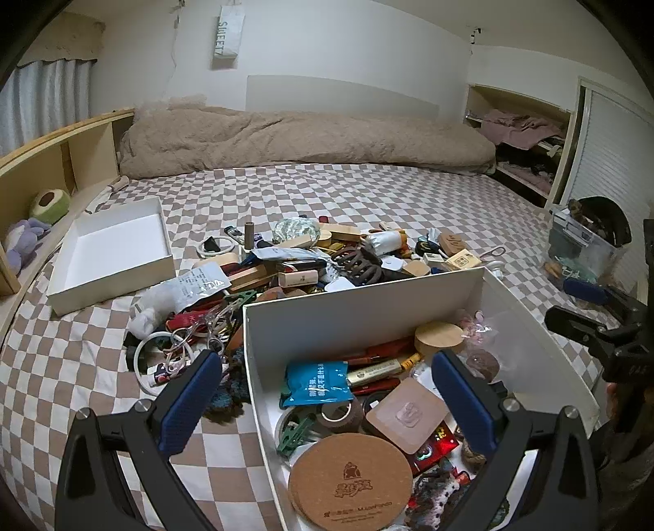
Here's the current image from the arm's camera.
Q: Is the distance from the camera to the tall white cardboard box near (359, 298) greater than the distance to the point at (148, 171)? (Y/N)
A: N
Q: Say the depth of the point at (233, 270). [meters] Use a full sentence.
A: The point at (233, 270) sits 0.38 m from the camera.
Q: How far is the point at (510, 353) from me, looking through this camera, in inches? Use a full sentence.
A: Looking through the camera, the point at (510, 353) is about 10 in away.
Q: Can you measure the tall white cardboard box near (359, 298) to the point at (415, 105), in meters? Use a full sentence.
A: Going straight from the tall white cardboard box near (359, 298) to the point at (415, 105) covers 1.50 m.
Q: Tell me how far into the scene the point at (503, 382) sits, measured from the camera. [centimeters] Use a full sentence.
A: The point at (503, 382) is at a depth of 26 cm.
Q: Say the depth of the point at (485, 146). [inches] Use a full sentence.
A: Looking through the camera, the point at (485, 146) is about 41 in away.
